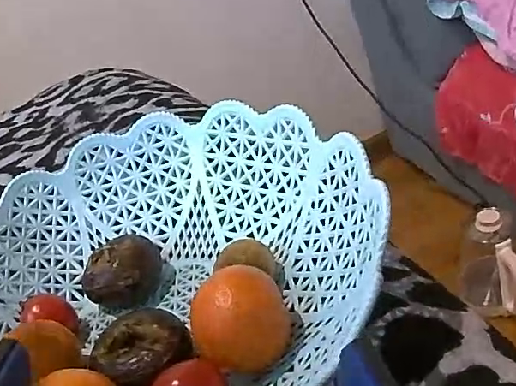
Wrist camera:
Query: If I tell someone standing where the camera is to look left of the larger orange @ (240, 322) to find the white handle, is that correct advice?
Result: no
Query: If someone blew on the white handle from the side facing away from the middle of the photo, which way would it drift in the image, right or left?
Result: left
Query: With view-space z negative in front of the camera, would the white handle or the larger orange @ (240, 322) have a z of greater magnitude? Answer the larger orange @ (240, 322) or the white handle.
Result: the white handle
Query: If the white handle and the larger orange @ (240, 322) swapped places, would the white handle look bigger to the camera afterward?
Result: yes
